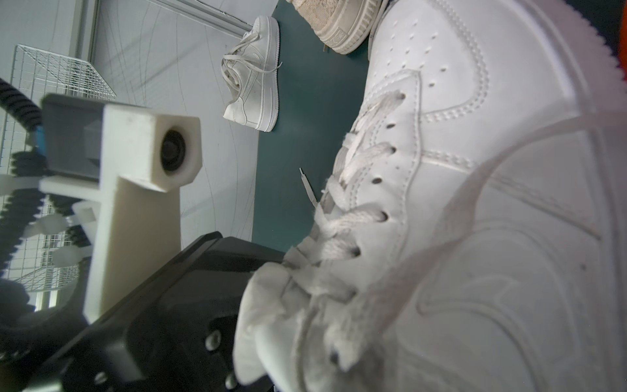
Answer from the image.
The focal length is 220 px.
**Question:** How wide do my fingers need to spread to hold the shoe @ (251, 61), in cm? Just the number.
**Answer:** 11.2

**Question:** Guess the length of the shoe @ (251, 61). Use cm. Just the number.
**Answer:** 19.5

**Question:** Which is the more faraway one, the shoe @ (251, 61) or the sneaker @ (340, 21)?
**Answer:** shoe

